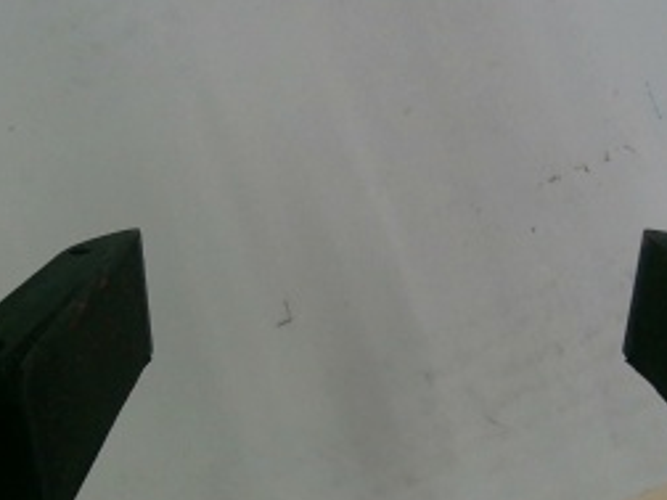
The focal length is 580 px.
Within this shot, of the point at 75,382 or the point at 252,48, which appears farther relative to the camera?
the point at 252,48

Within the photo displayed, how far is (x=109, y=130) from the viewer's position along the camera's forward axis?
197 millimetres

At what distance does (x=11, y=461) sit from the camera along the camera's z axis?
0.205ft

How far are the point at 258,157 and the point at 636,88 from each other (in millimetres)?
138

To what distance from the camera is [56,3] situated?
195 mm

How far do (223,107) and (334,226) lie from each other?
57 mm

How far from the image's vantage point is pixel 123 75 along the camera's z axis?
19.7 cm

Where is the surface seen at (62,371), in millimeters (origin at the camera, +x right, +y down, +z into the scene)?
(-32, 14, 68)

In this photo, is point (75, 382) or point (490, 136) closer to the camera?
point (75, 382)

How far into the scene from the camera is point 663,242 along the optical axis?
0.09 m

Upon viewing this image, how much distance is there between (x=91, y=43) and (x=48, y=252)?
7.4 centimetres

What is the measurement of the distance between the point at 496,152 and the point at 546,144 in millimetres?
19

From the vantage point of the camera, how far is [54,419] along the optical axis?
0.219ft

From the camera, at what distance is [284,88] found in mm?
199

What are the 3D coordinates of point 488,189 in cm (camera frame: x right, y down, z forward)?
(5.5, -2.2, 20.3)

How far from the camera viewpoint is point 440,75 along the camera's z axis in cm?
20.1

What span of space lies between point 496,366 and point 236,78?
0.14 meters

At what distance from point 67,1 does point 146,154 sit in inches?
2.38

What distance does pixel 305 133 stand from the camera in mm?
200

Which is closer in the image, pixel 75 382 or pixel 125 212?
pixel 75 382

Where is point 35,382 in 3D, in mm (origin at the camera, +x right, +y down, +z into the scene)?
(-32, 14, 62)
